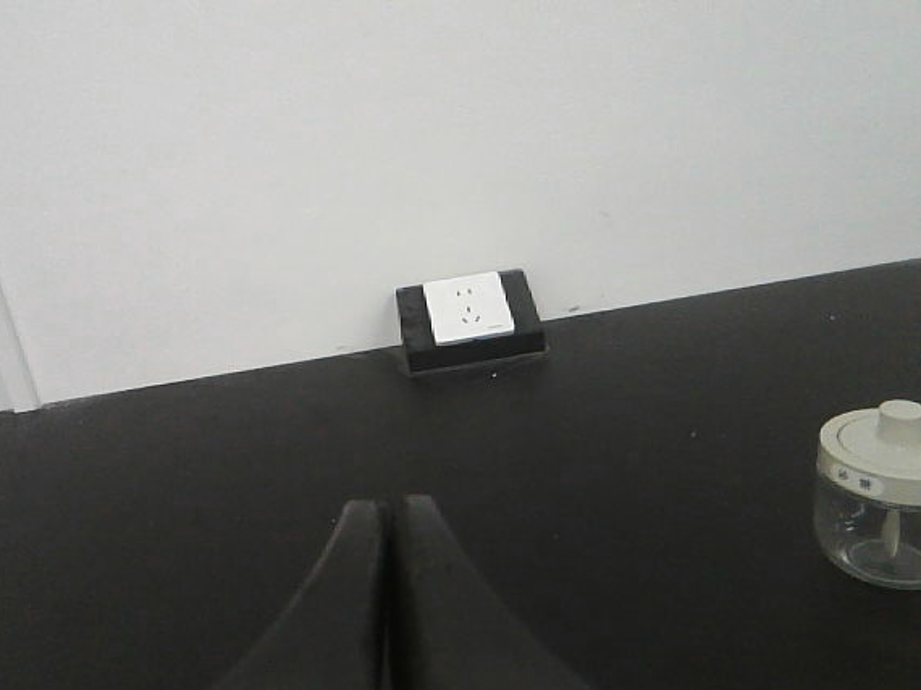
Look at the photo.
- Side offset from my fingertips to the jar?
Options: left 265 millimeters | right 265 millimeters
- right 265 millimeters
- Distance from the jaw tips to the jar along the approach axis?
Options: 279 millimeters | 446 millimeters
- 279 millimeters
